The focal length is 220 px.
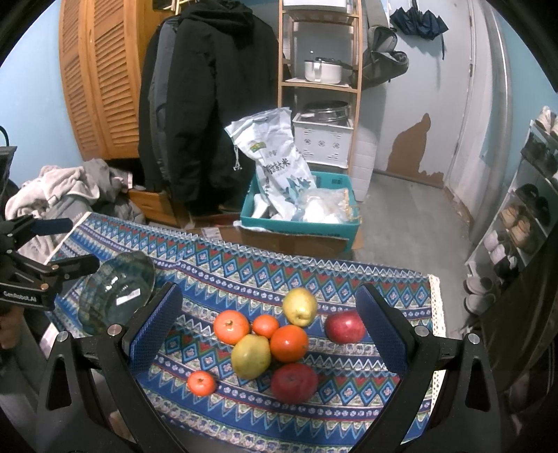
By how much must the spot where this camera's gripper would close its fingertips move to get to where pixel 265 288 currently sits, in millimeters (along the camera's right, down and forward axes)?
(-11, 94, 307)

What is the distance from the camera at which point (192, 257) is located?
1.526 feet

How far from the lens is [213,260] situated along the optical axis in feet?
1.554

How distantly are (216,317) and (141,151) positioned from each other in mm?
721

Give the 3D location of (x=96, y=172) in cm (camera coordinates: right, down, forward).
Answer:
(-83.7, -25.5, 76.5)

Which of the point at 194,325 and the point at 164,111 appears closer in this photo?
the point at 194,325

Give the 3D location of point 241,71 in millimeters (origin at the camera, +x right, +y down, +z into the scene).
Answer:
(-94, -504, 569)

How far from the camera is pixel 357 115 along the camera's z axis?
652 mm

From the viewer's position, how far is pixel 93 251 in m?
0.515

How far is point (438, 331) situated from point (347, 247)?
0.390 meters

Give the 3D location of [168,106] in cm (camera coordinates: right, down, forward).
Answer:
(-32.2, -38.1, 55.5)

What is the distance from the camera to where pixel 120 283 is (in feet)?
1.397

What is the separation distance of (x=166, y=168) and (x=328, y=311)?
69.9cm

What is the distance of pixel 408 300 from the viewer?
1.222 feet

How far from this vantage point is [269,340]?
1.081 ft

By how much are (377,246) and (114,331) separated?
1.105 m

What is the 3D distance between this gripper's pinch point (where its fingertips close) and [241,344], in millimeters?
233

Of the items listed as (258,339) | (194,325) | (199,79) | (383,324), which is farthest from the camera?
(199,79)

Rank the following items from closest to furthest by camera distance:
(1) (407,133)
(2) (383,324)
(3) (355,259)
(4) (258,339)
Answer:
(2) (383,324) → (4) (258,339) → (3) (355,259) → (1) (407,133)

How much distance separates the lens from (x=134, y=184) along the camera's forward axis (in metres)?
1.057

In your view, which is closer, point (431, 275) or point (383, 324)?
point (383, 324)

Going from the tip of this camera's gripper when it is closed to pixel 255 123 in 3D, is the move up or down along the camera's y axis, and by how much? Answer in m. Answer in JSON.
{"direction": "up", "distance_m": 0.345}

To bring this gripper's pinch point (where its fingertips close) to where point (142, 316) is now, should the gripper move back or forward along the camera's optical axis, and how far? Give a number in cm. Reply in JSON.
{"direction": "back", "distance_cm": 5.4}

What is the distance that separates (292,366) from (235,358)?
0.292 feet

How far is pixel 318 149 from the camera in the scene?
0.757 m

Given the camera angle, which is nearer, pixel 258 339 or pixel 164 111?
pixel 258 339

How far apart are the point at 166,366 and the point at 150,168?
722 millimetres
